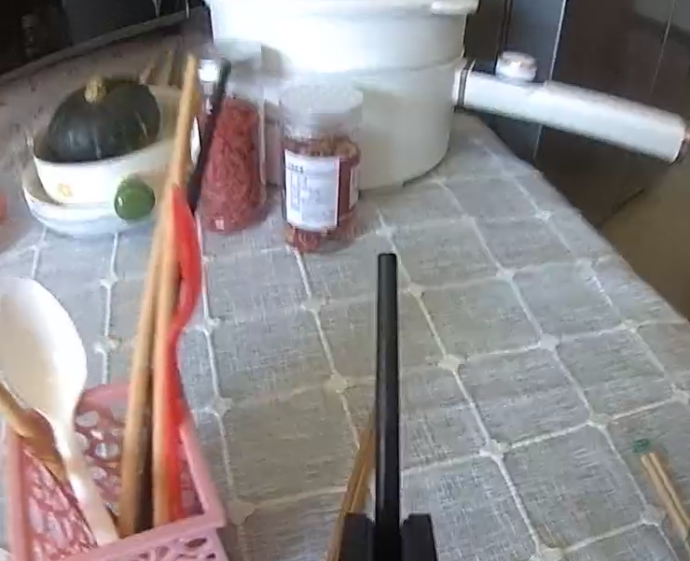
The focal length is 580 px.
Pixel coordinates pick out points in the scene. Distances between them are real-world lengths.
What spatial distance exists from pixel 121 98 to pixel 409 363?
1.043 feet

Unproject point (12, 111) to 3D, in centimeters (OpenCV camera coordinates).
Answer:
(-33.3, -18.5, 49.4)

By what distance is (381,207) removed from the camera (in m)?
0.48

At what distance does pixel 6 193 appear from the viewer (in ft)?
1.57

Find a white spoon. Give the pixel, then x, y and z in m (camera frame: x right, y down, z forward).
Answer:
[43, 362], at (-0.115, 0.026, 0.196)

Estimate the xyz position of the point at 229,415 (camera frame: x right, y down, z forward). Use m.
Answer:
(-0.067, 0.076, 0.319)

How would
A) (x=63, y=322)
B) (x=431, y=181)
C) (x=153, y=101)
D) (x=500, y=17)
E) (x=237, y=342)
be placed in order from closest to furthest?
(x=63, y=322), (x=237, y=342), (x=153, y=101), (x=431, y=181), (x=500, y=17)

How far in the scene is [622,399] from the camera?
0.33 m

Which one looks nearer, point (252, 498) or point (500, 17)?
point (252, 498)

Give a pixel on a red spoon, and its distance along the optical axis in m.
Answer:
(185,269), 0.183 m

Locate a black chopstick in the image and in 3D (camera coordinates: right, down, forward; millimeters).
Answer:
(385, 381), at (11, 27, 150)

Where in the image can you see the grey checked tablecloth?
[598,381]

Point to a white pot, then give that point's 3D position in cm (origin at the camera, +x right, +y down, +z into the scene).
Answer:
(346, 63), at (-0.1, -16.2, 40.6)

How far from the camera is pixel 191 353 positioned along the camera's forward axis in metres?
0.36

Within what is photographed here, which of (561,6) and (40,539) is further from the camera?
(561,6)

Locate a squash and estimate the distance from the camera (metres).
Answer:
(103,124), 0.425 metres

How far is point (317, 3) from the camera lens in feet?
1.23

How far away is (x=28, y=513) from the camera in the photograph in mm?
171

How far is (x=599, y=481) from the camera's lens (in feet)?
0.92

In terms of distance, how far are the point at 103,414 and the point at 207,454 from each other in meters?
0.10

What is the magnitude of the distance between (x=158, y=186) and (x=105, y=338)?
13.0 cm

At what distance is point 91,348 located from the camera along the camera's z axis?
0.36 metres

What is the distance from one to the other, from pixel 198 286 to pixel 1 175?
16.40 inches
